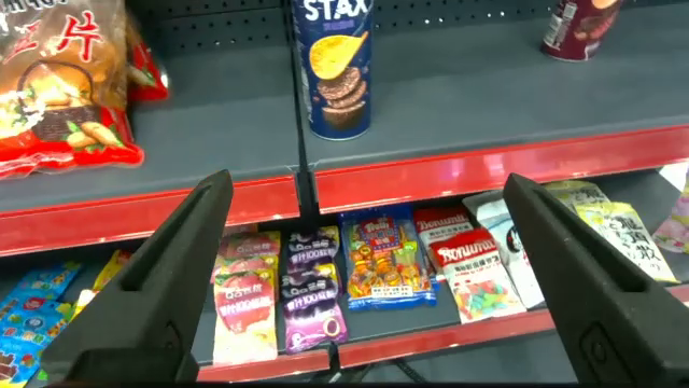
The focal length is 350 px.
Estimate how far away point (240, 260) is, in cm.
71.9
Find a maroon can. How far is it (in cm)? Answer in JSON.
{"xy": [582, 19], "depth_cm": 42.0}
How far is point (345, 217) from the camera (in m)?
0.773
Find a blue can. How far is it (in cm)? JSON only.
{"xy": [334, 25], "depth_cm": 27.6}
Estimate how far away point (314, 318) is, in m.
0.644
